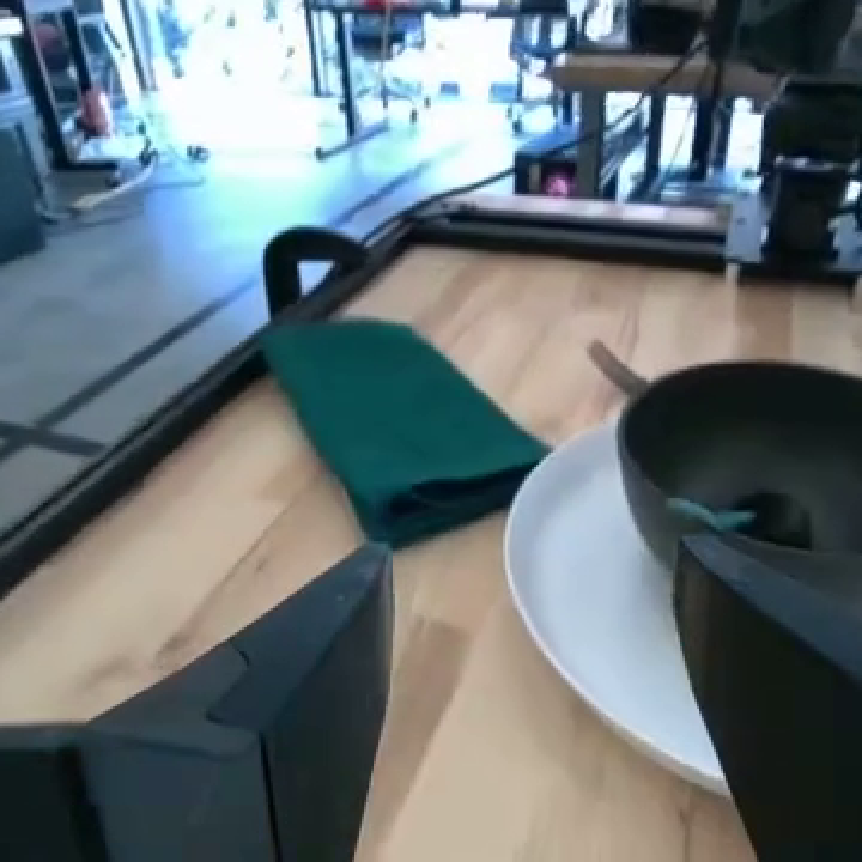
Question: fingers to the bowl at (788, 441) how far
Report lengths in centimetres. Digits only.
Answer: 32.3

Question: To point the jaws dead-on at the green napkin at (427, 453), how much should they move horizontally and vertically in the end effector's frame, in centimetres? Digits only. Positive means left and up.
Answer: (2.8, -10.3)

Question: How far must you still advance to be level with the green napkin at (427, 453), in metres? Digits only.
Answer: 0.316

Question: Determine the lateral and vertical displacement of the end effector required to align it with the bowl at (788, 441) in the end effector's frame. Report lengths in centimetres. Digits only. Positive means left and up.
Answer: (-15.6, -7.9)

